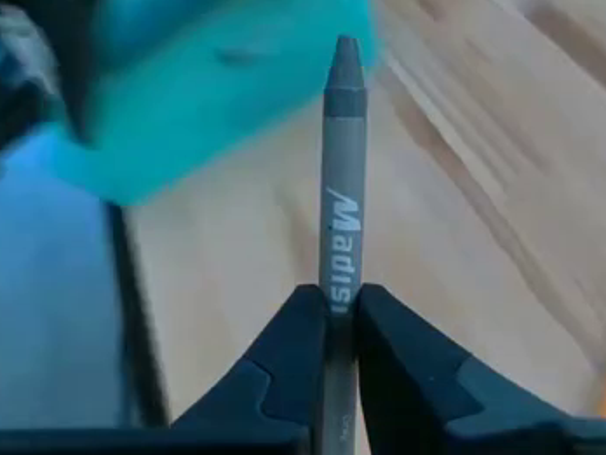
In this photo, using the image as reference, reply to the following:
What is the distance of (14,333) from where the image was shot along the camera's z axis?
5.389 feet

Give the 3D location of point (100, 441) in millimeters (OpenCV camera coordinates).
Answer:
(-13, 14, 36)

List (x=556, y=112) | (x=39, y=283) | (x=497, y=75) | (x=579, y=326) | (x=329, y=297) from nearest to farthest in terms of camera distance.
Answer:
(x=329, y=297) → (x=579, y=326) → (x=556, y=112) → (x=497, y=75) → (x=39, y=283)

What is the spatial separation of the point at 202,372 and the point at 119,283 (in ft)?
0.35

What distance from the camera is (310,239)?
0.35m

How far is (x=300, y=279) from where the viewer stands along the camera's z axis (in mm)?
343

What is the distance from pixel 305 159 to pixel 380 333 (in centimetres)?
30.9

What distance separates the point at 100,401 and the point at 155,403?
0.04 meters

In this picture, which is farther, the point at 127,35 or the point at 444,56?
the point at 127,35

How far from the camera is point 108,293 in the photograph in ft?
1.33

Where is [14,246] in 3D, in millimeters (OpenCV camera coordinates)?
(-954, 63, 1848)

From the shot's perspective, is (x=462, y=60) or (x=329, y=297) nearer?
(x=329, y=297)

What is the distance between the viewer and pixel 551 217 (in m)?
0.30

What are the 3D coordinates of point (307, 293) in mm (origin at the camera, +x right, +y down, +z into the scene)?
(1, 12, 103)

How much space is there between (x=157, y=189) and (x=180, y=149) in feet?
0.14

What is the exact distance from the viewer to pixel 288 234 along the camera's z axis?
0.36 m

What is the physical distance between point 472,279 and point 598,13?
7.33 inches

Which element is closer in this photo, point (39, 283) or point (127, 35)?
point (127, 35)

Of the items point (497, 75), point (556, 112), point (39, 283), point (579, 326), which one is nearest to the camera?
point (579, 326)

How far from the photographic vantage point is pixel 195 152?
0.42 m

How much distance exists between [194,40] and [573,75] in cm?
31.9

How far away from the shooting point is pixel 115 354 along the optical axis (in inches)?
14.78

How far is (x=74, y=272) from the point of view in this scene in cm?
43.2
